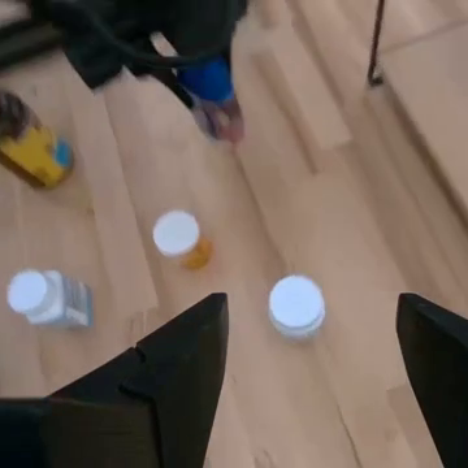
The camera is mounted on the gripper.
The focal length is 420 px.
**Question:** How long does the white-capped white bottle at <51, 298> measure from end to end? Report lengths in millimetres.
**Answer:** 83

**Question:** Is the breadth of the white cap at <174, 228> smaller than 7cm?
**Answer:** yes

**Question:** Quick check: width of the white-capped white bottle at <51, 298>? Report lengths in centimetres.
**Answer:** 5.2

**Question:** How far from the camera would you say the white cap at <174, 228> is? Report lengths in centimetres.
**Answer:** 41.3

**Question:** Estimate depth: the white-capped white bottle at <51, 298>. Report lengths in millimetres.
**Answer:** 397

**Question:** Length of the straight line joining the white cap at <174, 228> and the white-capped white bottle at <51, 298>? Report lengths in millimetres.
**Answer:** 132

